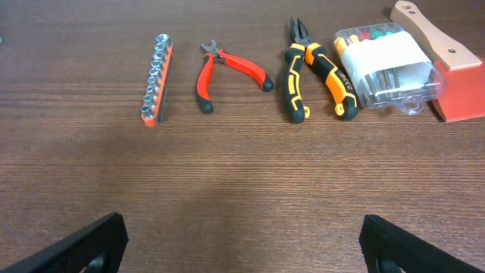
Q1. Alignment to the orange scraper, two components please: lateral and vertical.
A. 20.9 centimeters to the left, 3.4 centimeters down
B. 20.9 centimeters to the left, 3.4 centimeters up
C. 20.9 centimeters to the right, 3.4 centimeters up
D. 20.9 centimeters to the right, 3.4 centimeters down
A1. C.

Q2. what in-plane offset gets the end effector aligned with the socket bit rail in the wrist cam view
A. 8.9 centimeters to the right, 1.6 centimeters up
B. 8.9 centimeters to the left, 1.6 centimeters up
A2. B.

